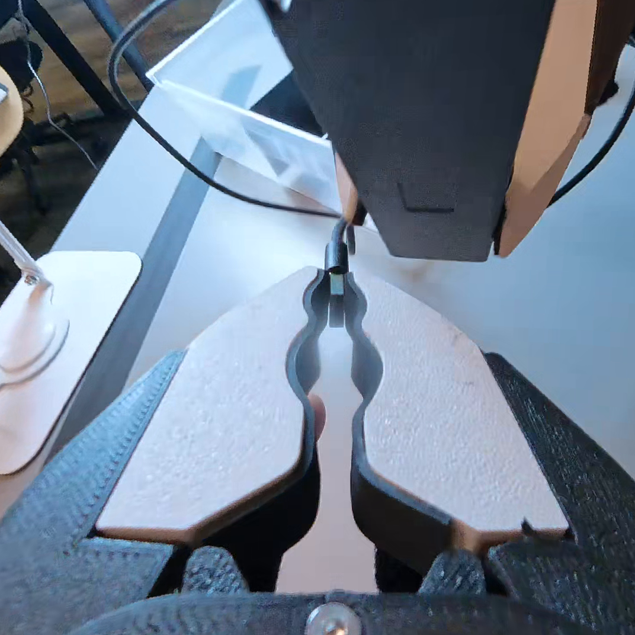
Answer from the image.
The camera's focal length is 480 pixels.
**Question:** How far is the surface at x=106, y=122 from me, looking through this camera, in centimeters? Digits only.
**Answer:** 240.8

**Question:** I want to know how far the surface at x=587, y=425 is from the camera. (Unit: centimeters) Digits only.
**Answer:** 26.1

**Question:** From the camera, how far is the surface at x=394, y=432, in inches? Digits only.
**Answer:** 3.1

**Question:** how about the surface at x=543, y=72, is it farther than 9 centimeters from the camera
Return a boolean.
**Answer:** true

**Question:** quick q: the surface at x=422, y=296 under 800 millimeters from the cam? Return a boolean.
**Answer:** true

